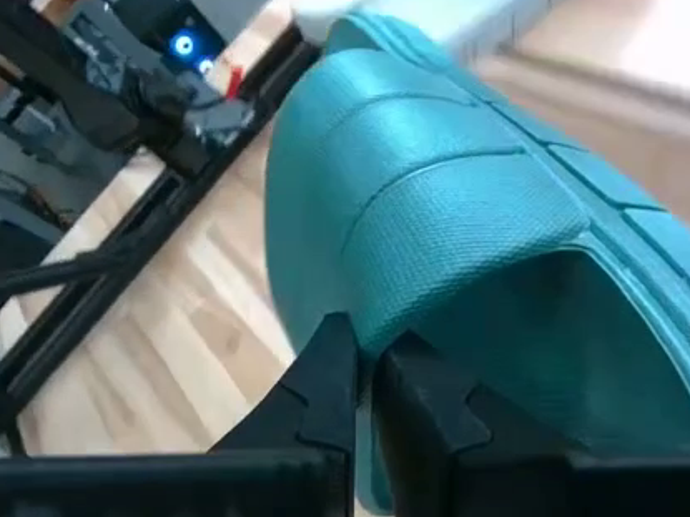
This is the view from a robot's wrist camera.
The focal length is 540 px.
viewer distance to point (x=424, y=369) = 3.2 inches.
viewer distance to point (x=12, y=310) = 27.8 inches.
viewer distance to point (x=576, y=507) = 1.5 inches.
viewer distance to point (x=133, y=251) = 23.8 inches.
